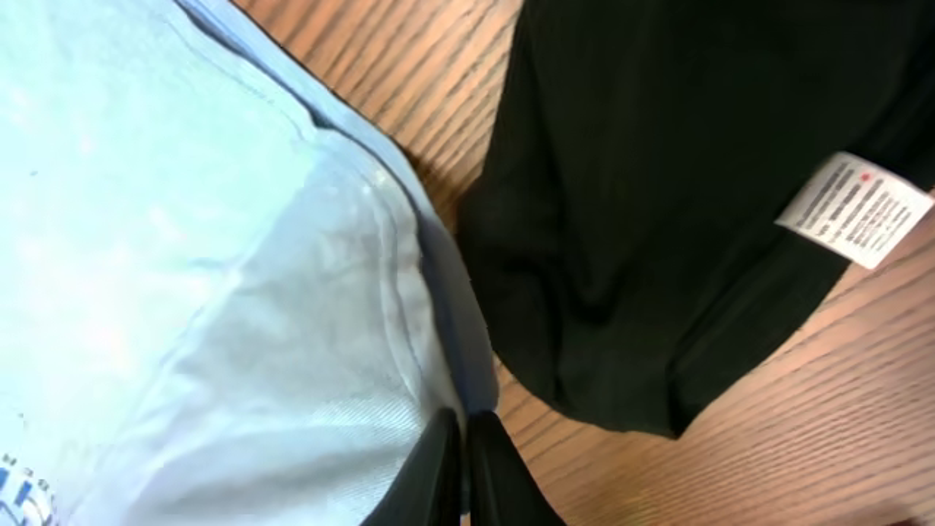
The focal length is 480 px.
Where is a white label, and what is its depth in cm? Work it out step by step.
Position in the image: (856, 205)
Opposite edges: (836, 252), (879, 166)
Apparent size = √((879 − 836)² + (252 − 166)²) = 96 px
True size ≈ 2.8 cm
Depth = focal length × true size / apparent size = 480 × 2.8 / 96 = 14.0 cm
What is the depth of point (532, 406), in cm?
22.9
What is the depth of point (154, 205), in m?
0.21
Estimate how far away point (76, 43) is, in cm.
18.4
